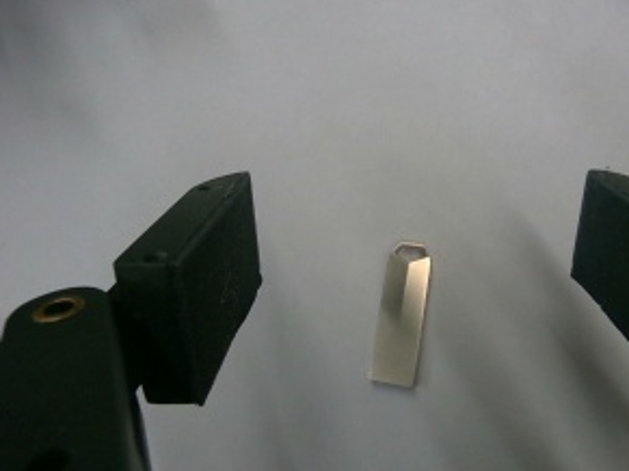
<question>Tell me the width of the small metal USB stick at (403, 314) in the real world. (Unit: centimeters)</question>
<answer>1.2 centimeters</answer>
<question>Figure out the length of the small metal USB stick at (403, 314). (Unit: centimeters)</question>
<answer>3.9 centimeters</answer>
